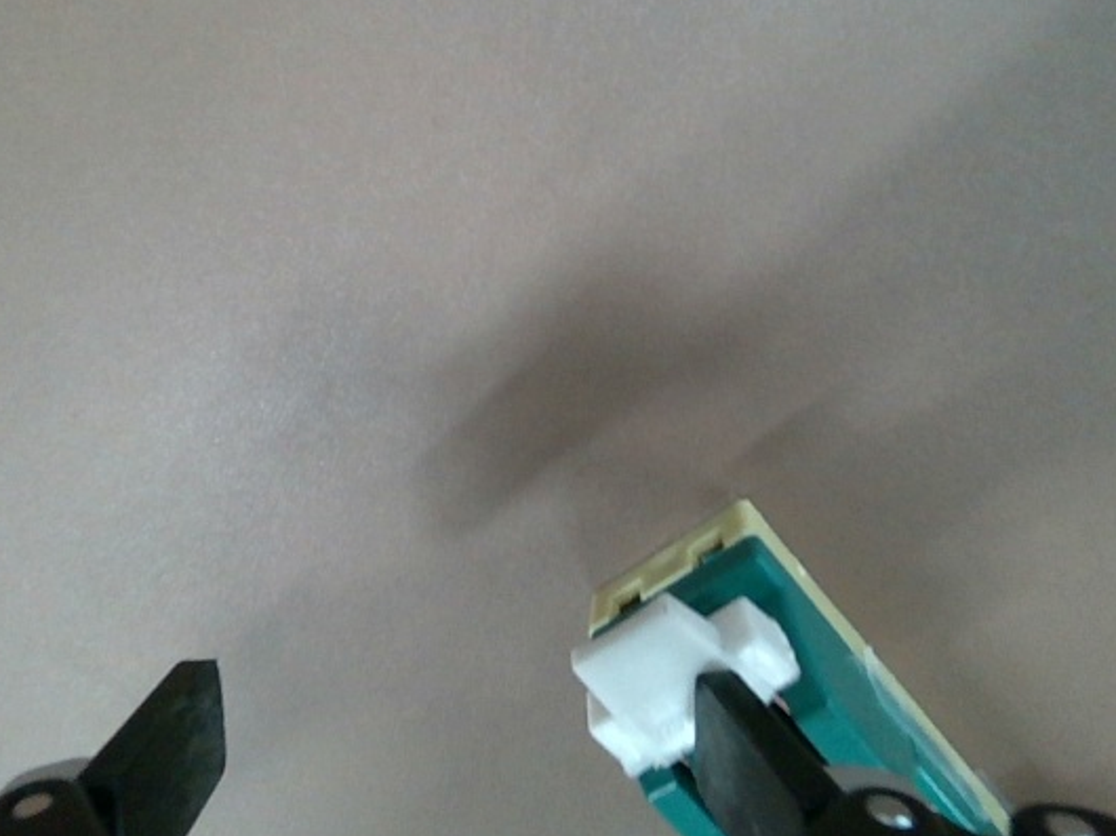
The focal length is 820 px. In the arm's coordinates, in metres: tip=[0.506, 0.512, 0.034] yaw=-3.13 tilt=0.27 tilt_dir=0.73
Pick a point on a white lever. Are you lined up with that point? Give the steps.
White lever: at (670, 677)
Where the gripper would land: (497, 587)
Error right in the image ≈ 0.040 m
Error up in the image ≈ 0.012 m, after correcting for the viewing angle (in raw pixels, the point is below the landing spot)
Image right, in the arm's axes = (cos(yaw), sin(yaw)) = (cos(-3.13), sin(-3.13)) = (-1.000, -0.012)
Image up, in the arm's axes = (-sin(yaw), cos(yaw)) = (0.012, -1.000)
Move = error right × image right + error up × image up = 0.040 × (-1.000, -0.012) + 0.012 × (0.012, -1.000) = (-0.040, -0.012) m
New position = tip + move = (0.506, 0.512) + (-0.040, -0.012) = (0.466, 0.500) m
Length of the move = √((-0.040)² + (-0.012)²) = 0.042 m
Lined up (within 0.02 m)? 0.042 ≥ 0.02, so no
